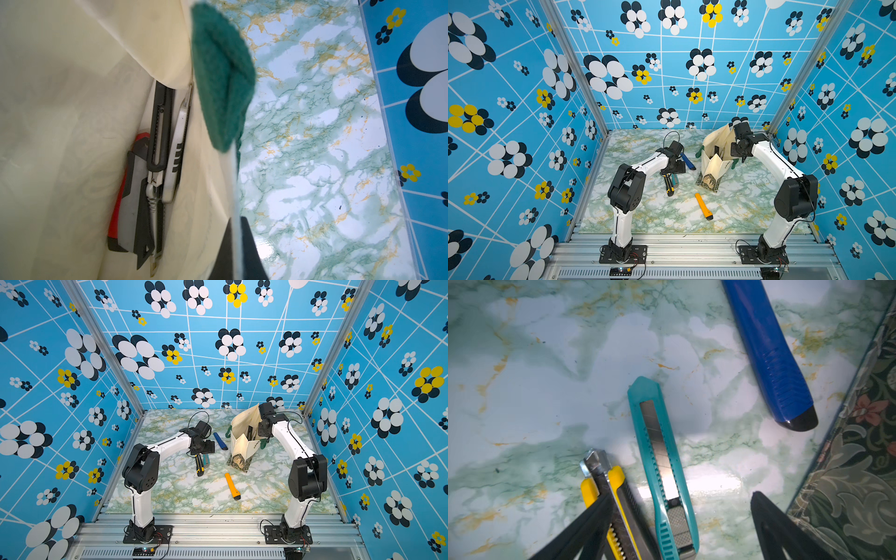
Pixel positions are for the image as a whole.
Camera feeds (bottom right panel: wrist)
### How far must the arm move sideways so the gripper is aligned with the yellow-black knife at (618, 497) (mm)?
left 45 millimeters

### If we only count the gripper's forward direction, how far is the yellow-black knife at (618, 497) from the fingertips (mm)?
13 millimeters

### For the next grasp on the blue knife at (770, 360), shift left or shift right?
right

